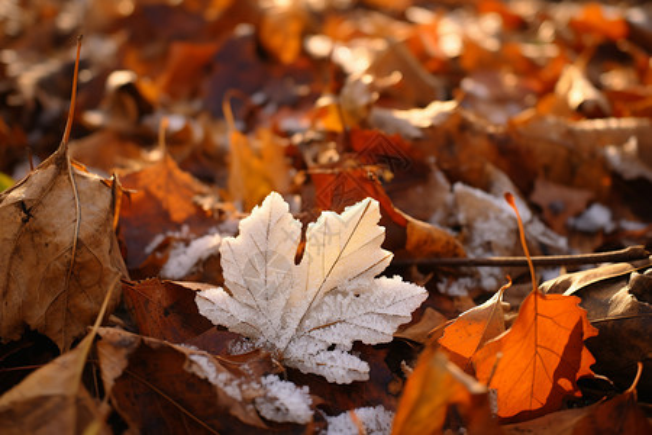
Question: Tell me how far into the scene the orange leaf seen at (538, 357) sits, measured from the camera.
(A) 23.8 cm (B) 50.8 cm (C) 108.3 cm
Answer: A

Question: Report the depth value at the dried twig.
(A) 28.0 cm (B) 41.0 cm
Answer: A

Question: I want to know how far the spot at (293, 311) is from the camera.
(A) 25.0 cm (B) 48.5 cm (C) 12.9 cm (D) 94.1 cm
Answer: A

